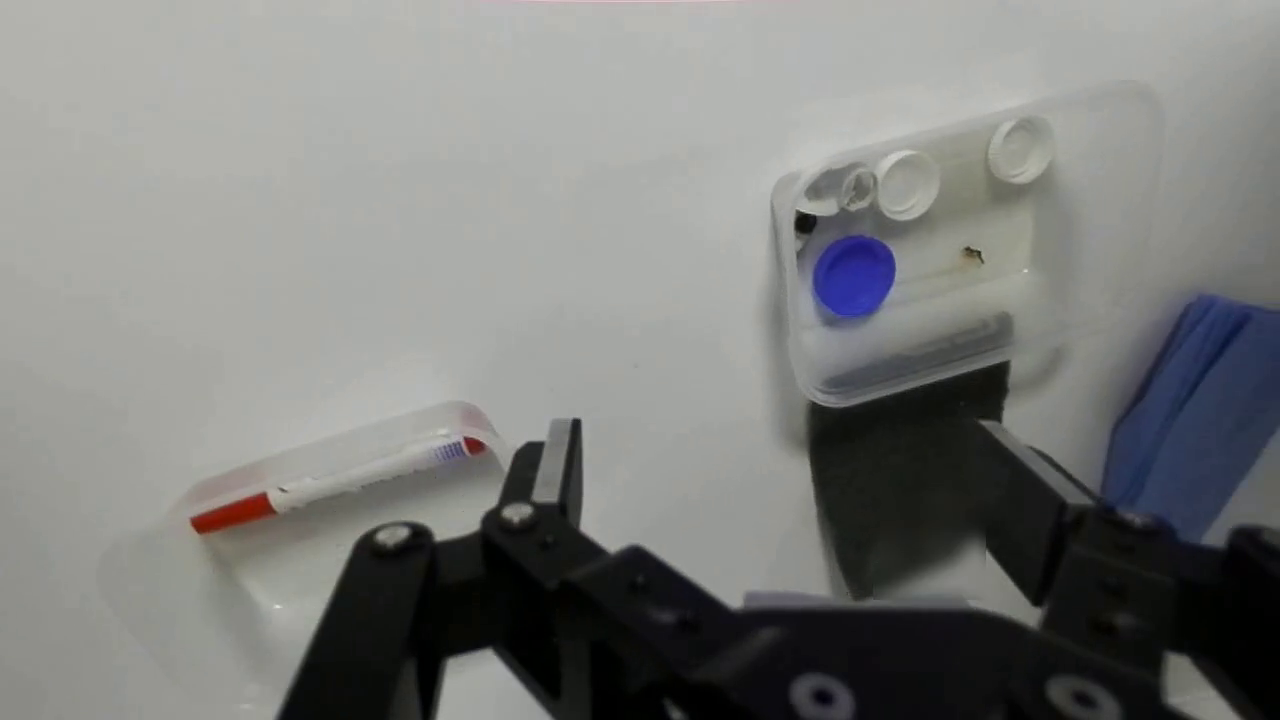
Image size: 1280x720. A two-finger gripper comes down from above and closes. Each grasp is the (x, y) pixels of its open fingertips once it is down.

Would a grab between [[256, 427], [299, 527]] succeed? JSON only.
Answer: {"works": true}

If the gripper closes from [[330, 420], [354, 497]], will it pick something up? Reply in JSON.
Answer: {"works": true}

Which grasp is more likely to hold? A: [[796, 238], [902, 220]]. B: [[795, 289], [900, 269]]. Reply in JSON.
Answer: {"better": "B", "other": "slips"}

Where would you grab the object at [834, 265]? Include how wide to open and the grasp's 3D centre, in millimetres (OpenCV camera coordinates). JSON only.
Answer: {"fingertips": [[796, 277], [899, 260]], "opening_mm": 54, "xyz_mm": [100, -46, 354]}

